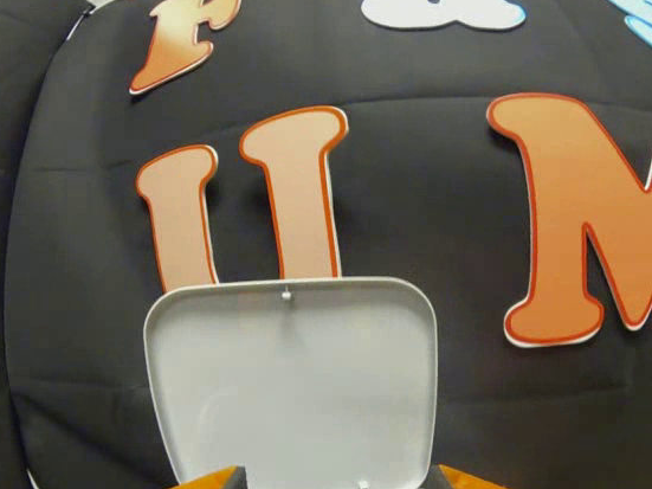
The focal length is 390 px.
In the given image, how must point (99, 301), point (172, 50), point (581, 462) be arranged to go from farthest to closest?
point (172, 50) → point (99, 301) → point (581, 462)

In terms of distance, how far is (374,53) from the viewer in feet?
1.593

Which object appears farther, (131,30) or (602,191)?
(131,30)

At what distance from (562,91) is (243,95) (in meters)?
0.455

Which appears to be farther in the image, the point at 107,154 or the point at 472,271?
the point at 107,154

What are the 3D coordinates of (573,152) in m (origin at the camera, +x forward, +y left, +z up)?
(0.369, -0.290, 0.134)

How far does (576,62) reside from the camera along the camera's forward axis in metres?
0.397

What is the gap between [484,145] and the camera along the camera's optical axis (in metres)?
0.410

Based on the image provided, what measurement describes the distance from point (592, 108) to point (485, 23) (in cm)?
21.9

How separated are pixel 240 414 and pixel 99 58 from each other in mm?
873

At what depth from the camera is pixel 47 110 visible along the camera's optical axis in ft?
1.987

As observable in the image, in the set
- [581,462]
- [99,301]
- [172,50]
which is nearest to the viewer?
[581,462]

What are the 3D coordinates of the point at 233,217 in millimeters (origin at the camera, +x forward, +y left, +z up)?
(502, 125, 44)

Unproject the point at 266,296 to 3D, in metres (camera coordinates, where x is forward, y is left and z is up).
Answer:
(0.256, 0.041, -0.040)

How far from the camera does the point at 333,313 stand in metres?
0.260

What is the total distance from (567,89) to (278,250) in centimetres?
45.9

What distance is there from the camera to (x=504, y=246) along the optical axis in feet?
1.287

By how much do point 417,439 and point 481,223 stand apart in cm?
27.0

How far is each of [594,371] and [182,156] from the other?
2.157ft

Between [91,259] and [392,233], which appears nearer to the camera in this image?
[392,233]

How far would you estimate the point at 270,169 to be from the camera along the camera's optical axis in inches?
17.99

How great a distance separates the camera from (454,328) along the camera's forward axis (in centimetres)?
39.9

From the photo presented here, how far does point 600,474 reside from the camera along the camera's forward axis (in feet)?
1.100
